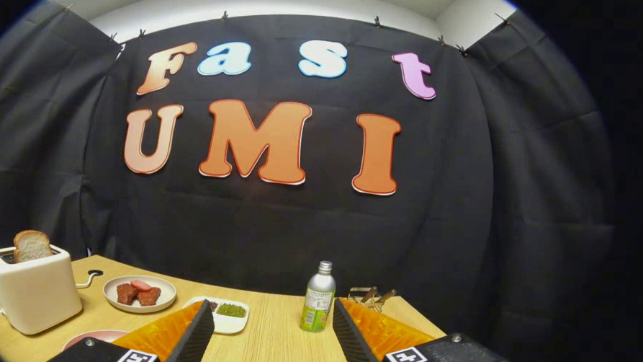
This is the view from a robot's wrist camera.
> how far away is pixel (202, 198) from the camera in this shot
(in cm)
Approximately 75.8 cm.
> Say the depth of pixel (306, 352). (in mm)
It's 346 mm away.
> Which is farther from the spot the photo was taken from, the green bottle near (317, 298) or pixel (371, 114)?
Probably pixel (371, 114).
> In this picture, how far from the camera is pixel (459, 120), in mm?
Its depth is about 843 mm.
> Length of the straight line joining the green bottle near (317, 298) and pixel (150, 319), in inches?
About 15.1 in, straight-line.
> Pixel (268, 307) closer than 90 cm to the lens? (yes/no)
Yes
